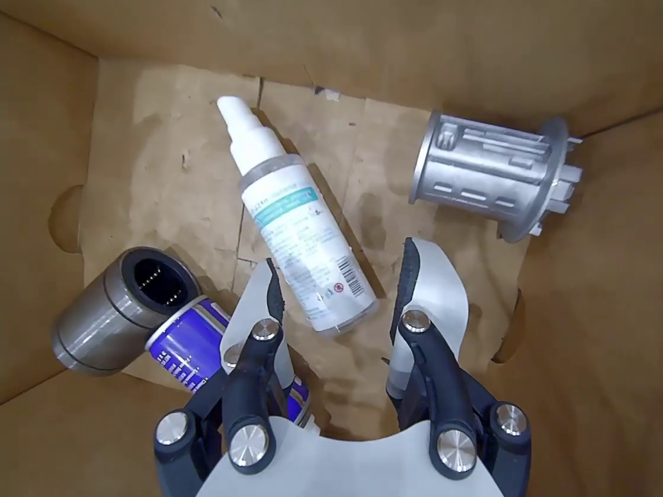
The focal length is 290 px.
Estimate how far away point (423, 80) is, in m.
0.121
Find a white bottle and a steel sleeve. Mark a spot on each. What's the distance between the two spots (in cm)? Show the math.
White bottle: at (295, 215), depth ≈ 14.2 cm
Steel sleeve: at (112, 312), depth ≈ 14.7 cm
Gap across the image ≈ 10.5 cm
Depth gap = 14.7 - 14.2 = 0.5 cm
Total distance = √(gap across the image² + depth gap²) = √(10.5² + 0.5²) = 10.5 cm
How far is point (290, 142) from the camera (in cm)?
16.7
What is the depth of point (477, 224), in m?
0.163
